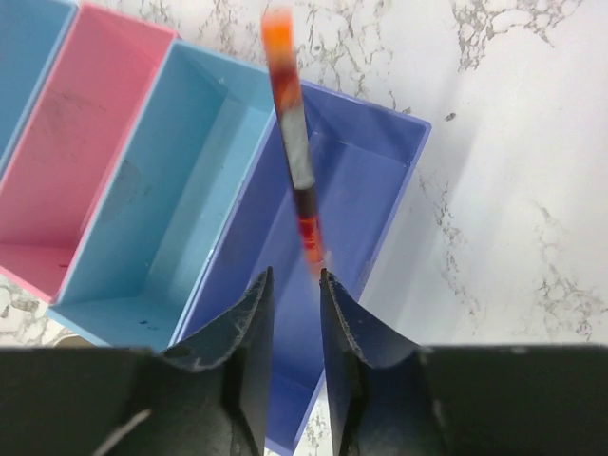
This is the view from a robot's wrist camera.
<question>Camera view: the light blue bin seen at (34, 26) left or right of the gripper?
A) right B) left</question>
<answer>B</answer>
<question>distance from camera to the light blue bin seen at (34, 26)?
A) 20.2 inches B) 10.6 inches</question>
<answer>B</answer>
